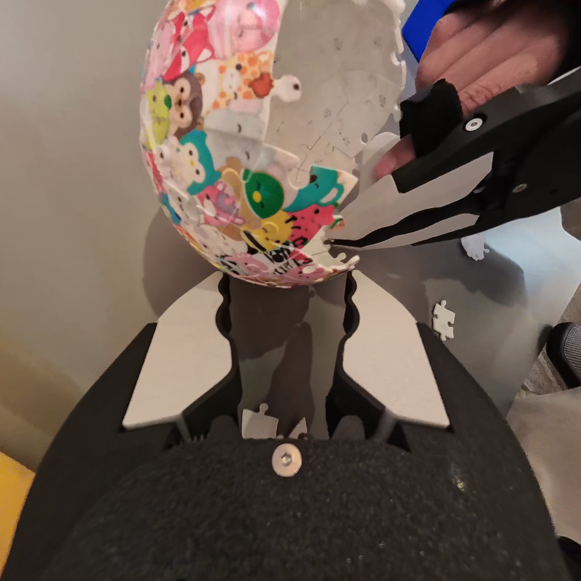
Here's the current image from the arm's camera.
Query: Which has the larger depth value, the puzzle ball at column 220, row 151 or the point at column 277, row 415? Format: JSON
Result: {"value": "point at column 277, row 415"}
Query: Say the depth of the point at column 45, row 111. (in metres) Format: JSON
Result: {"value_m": 0.148}
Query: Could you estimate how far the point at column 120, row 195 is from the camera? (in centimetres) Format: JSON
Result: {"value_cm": 15.5}
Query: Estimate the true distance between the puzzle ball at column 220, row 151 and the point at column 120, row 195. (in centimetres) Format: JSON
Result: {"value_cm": 13.1}
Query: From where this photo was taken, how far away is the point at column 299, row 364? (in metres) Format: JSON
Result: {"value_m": 0.181}
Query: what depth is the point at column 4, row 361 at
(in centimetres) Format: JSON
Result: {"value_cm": 12.1}
